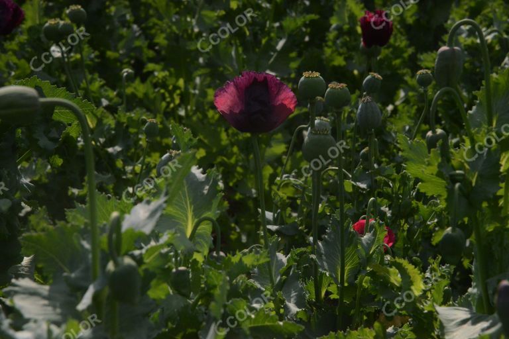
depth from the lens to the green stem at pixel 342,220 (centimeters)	120.1
